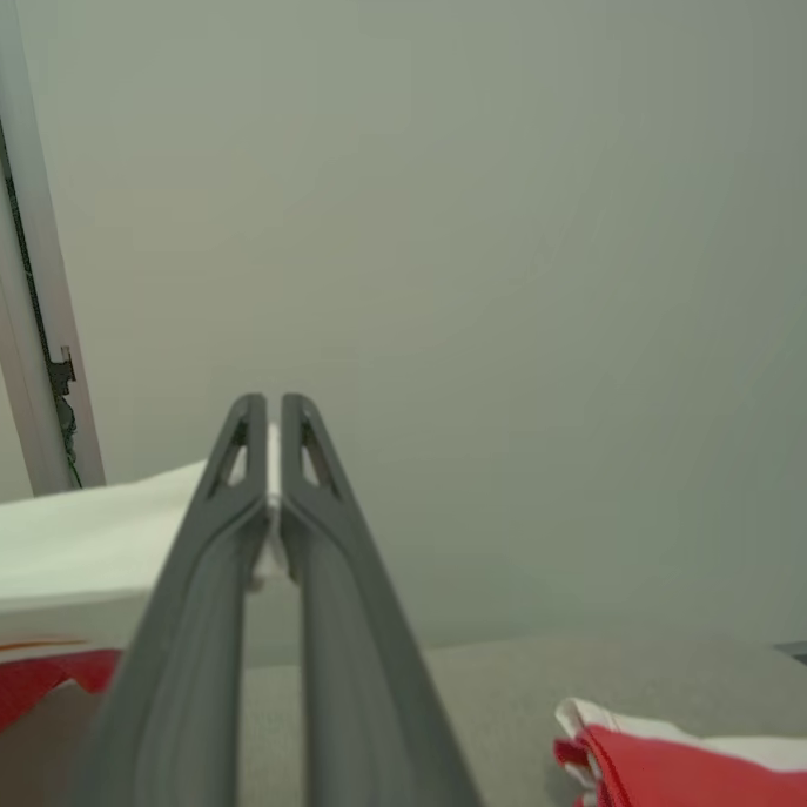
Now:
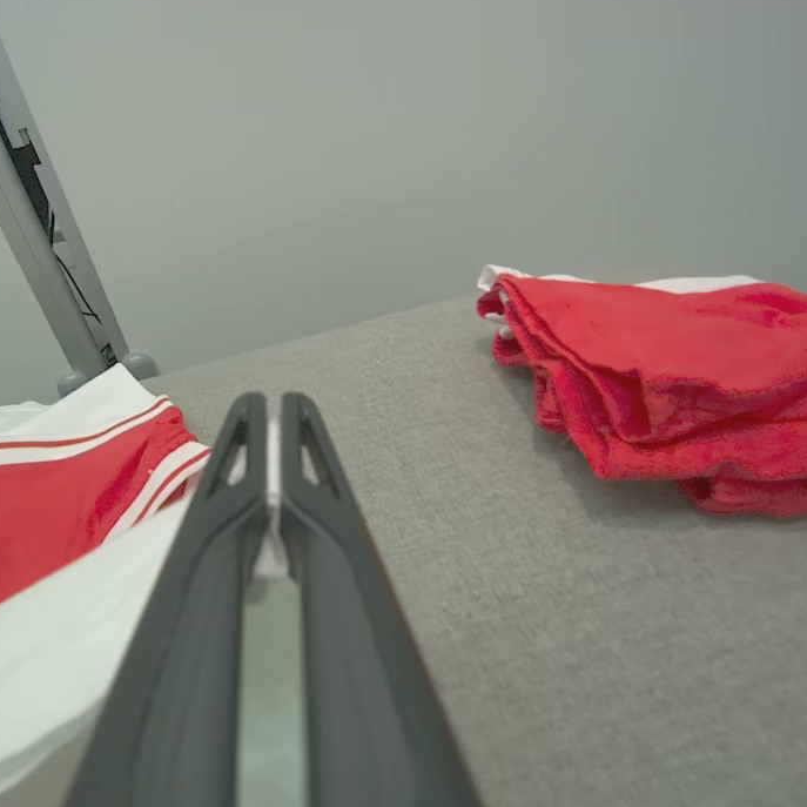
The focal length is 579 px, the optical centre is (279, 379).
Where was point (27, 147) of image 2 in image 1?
[66, 364]
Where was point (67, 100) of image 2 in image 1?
[117, 327]
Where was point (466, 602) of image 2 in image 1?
out of view
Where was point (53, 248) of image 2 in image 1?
[72, 466]
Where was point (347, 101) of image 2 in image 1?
[399, 369]
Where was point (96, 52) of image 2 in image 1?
[156, 289]
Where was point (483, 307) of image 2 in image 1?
[563, 751]
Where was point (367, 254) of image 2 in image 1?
[400, 518]
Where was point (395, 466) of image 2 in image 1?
out of view
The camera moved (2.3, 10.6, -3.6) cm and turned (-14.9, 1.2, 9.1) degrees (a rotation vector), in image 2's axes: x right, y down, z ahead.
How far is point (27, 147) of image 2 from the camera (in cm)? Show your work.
Same point in image 1: (66, 364)
Lens distortion: small
With the camera's turn undone = (66, 364) rotated by (14.9, -1.2, -9.1) degrees = (33, 246)
Parallax in y = 246 - 147 = 99 px
Pixels from centre = 246 - 379 = -133 px
Depth = (focal length · move down - pixels from centre · move ahead) / parallax = (579 · 10.6 - (-133) · (-3.6)) / 99 = (6137.4 - 478.8) / 99 = 5658.6 / 99 = 57.2 cm
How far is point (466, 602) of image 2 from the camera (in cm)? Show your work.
Same point in image 1: out of view, so can't triangulate
Depth ≈ 18.4 cm
